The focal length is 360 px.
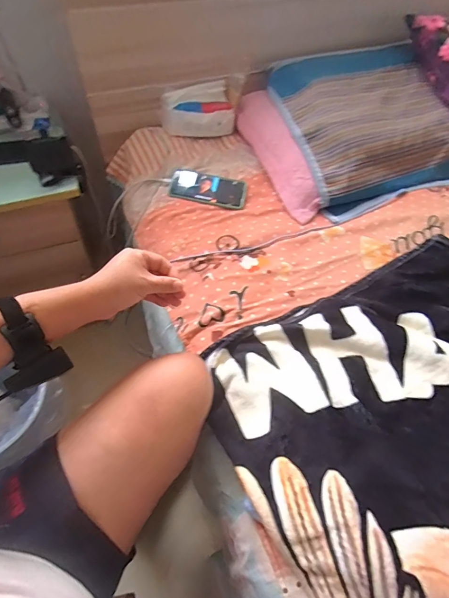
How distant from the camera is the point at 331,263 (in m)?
0.703

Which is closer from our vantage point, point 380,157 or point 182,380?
point 182,380

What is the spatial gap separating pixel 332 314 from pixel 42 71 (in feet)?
2.712

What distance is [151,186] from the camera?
2.601 ft

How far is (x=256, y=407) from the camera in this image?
51.2 centimetres

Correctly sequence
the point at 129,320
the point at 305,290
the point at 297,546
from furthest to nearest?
1. the point at 129,320
2. the point at 305,290
3. the point at 297,546

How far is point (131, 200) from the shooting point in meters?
0.798

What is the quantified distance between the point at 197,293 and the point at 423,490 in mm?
434

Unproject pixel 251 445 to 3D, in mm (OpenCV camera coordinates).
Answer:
(35, 195, 481)

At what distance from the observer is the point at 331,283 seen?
67.9 centimetres

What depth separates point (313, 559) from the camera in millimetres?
409

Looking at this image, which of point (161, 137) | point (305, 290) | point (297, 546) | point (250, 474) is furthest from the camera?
point (161, 137)

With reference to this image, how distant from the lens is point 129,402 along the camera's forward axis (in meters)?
0.441

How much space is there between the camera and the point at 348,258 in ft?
2.315

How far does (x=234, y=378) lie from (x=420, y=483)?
0.264 m

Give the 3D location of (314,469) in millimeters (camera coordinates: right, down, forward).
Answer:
(112, 212, 448)

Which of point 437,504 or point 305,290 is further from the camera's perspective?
point 305,290

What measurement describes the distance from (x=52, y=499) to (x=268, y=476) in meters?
0.249

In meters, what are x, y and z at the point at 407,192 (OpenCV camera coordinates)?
(0.410, -0.240, 0.814)

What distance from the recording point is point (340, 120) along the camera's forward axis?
79.1 cm

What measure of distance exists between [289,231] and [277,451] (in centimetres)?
43.6

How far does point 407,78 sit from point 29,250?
97.1 cm

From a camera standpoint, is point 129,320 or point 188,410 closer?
point 188,410
